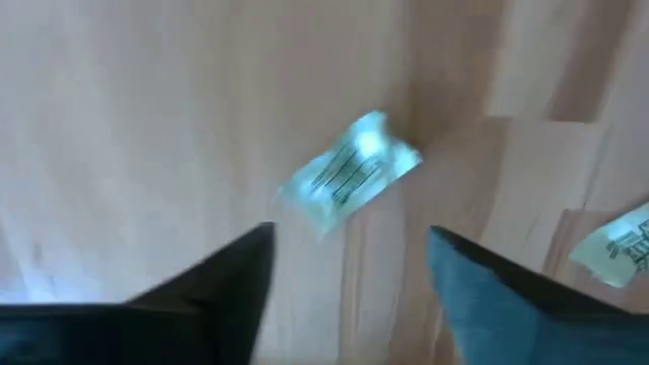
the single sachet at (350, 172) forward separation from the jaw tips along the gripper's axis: 5.1 centimeters
